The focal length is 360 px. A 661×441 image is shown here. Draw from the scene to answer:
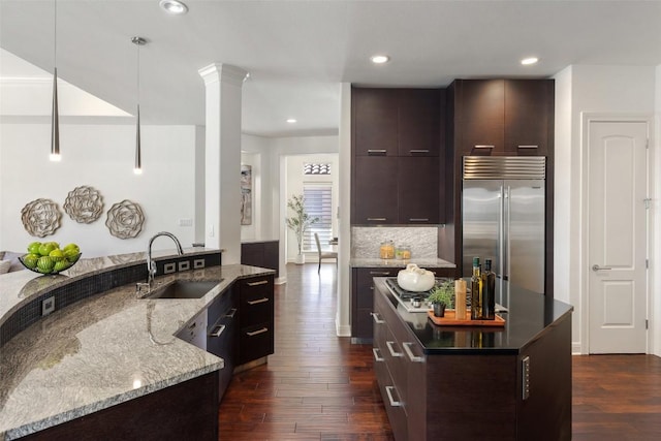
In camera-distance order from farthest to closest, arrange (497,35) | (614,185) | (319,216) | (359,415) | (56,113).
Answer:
(319,216) > (614,185) > (497,35) > (359,415) > (56,113)

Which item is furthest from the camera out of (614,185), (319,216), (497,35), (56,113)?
(319,216)

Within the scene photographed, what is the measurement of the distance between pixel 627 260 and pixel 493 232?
1258mm

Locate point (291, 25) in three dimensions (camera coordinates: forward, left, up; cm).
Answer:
(279, 30, 151)

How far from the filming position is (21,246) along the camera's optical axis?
20.0 feet

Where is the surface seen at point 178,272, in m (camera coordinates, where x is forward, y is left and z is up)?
(3.16, 1.33, -0.45)

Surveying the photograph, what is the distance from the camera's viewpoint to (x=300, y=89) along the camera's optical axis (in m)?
4.29

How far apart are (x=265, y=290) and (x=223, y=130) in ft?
5.29

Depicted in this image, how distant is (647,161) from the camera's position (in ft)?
11.7

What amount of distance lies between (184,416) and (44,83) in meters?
6.54

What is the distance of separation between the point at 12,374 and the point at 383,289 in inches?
76.1

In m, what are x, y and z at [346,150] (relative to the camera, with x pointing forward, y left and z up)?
(4.12, -0.18, 0.80)

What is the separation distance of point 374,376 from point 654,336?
2.83 meters

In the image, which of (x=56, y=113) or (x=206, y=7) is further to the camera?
(x=206, y=7)

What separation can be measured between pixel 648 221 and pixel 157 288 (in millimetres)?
4482

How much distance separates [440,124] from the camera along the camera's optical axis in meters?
4.17

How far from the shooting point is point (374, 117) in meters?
4.15

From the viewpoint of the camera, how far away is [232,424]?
2375 mm

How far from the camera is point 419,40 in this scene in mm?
3051

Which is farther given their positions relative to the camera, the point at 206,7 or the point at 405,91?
the point at 405,91

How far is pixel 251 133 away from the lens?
22.6 feet

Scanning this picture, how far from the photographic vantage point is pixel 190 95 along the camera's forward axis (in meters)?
4.60

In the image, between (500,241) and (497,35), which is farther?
(500,241)
